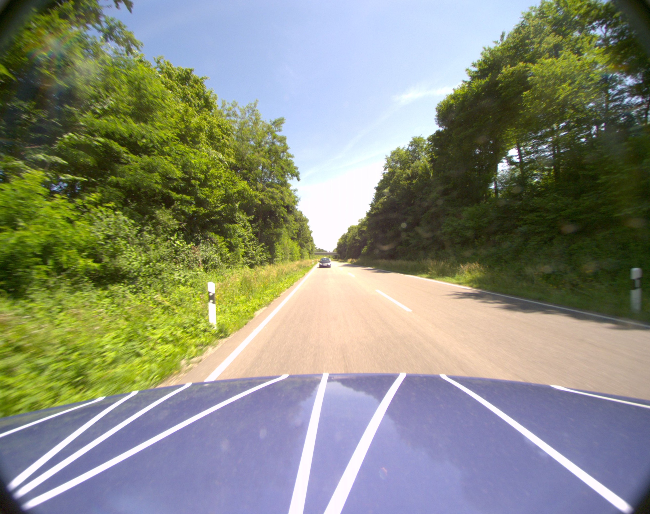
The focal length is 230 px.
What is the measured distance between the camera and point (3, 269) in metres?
4.33

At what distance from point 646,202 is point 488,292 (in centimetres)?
657

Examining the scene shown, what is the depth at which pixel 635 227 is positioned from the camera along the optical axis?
29.3 ft

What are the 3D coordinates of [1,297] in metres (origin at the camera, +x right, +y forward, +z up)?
(-6.27, 4.40, -0.73)

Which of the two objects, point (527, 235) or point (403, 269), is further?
point (403, 269)

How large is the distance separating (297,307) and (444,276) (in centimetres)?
1107

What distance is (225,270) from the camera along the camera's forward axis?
44.0ft

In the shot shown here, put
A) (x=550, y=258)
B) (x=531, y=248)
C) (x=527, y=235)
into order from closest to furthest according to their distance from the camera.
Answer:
(x=550, y=258) < (x=531, y=248) < (x=527, y=235)

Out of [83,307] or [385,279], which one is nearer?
[83,307]

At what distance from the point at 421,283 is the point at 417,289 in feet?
6.36

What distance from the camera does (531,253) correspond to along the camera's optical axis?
1241cm

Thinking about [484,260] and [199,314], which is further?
[484,260]

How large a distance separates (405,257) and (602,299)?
25536 mm

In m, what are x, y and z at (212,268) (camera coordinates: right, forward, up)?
(-6.03, 12.06, -0.45)

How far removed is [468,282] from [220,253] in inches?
542

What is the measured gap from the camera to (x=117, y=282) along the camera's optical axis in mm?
6990

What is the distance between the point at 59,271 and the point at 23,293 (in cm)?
68

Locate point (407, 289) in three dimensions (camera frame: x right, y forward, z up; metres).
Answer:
(3.87, 10.87, -1.41)

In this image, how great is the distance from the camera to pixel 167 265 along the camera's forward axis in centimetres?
881

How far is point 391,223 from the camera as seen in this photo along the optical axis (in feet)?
125

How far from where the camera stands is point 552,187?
13072mm

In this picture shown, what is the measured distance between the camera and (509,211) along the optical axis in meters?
15.4

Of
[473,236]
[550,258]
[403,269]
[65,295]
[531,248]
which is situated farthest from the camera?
[403,269]
